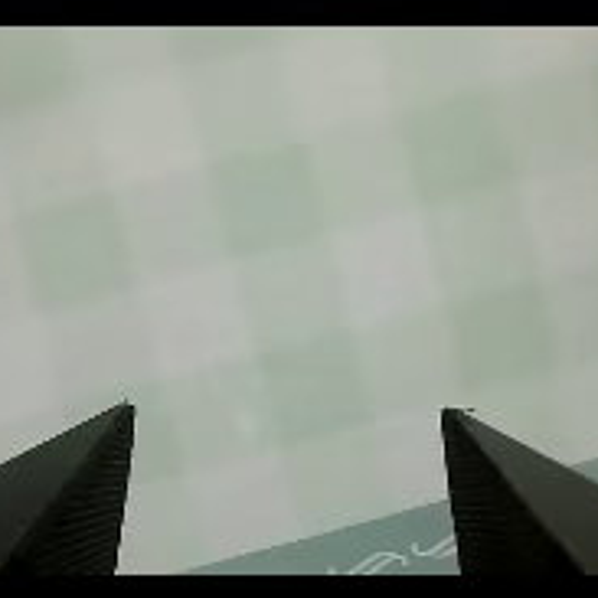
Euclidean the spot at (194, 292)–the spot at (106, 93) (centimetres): 8.5
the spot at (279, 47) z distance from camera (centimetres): 30.7
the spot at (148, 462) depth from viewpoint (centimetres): 31.2
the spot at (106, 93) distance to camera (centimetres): 30.6
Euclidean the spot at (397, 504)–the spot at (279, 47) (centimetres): 18.7
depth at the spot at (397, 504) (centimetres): 31.6
